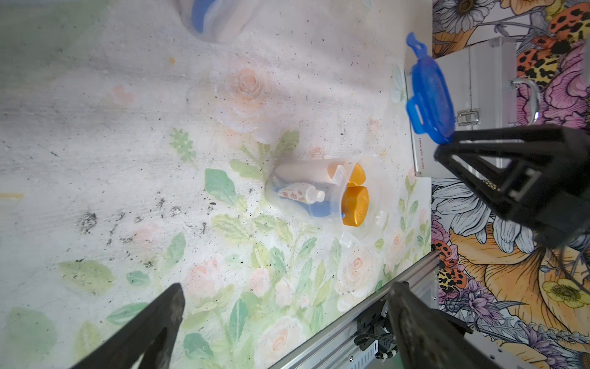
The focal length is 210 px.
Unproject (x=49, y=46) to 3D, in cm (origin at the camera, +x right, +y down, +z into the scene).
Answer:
(-19.6, -10.1, 16.9)

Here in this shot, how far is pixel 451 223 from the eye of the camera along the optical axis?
0.628 metres

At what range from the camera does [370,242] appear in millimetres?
441

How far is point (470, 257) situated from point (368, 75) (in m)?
0.577

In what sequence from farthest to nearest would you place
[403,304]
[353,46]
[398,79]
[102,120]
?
[398,79] → [353,46] → [102,120] → [403,304]

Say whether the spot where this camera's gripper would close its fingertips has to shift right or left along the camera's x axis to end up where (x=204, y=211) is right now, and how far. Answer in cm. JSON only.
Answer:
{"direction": "left", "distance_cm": 9.9}

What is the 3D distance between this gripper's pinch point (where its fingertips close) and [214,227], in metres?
0.180

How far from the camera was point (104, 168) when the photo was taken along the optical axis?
192 millimetres

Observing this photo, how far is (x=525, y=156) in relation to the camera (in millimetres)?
166

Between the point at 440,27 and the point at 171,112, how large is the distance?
772mm

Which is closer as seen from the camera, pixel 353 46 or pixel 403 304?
pixel 403 304

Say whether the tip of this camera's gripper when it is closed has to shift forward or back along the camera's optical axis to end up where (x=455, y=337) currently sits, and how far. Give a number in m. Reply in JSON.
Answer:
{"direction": "back", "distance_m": 0.031}

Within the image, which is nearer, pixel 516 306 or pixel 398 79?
pixel 398 79

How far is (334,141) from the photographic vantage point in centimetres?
36.5

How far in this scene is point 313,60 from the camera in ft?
1.089

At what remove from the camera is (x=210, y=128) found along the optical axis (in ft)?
0.801

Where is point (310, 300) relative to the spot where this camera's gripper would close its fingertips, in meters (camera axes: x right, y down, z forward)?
(0.037, 0.140, 0.252)

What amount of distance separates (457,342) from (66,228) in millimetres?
269

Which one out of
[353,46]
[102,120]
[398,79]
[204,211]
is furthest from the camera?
[398,79]

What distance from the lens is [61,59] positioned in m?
0.173

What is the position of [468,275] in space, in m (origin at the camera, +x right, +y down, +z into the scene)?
(0.527, 0.265, 0.606)

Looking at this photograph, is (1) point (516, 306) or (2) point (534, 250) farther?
(1) point (516, 306)

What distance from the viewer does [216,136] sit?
248 mm

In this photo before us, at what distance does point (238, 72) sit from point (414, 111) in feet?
0.674

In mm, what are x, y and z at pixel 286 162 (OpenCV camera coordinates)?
(-3, -22, 308)

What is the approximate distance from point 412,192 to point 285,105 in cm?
43.2

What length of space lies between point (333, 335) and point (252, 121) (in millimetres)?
386
